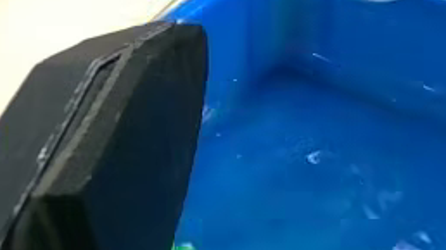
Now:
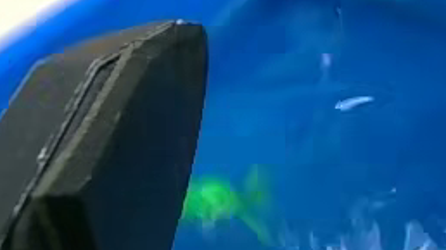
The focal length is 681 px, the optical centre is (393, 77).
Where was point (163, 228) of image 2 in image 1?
on the gripper
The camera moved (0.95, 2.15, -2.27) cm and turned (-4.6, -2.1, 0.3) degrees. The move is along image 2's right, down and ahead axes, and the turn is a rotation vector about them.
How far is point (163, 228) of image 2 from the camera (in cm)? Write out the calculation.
Same point in image 1: it moves with the camera, so can't triangulate
Depth by eye ≈ 7.9 cm
